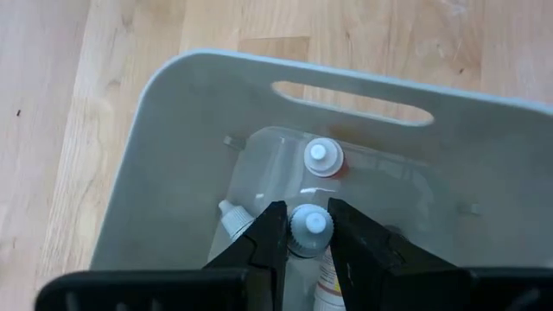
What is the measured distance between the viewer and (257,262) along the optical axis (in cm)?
6.0

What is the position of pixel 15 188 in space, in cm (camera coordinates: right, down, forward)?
(-21.7, 2.5, 22.8)

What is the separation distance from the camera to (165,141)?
4.52 inches

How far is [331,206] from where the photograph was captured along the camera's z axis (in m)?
0.098

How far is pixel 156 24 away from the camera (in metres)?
0.207

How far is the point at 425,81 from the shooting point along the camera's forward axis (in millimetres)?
151

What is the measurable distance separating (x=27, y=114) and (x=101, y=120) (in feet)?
0.271

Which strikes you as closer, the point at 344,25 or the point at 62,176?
the point at 344,25

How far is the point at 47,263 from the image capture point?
210 mm

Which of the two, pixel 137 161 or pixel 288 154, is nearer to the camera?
pixel 137 161

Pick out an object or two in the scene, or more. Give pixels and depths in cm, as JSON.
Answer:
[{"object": "white-capped food coloring bottle", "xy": [308, 226], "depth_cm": 8.7}, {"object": "grey tray", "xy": [173, 173], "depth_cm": 12.5}, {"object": "red-bodied bottle", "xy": [322, 157], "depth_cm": 12.4}]

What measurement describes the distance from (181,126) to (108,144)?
0.397ft

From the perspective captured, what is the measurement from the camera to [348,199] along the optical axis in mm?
151

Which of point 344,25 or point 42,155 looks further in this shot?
point 42,155

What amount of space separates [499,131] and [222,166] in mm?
125

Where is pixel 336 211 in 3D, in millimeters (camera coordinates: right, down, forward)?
(19, 17, 92)

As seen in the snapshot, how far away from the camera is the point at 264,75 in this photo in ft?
0.324

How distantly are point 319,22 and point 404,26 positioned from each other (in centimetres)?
4.9
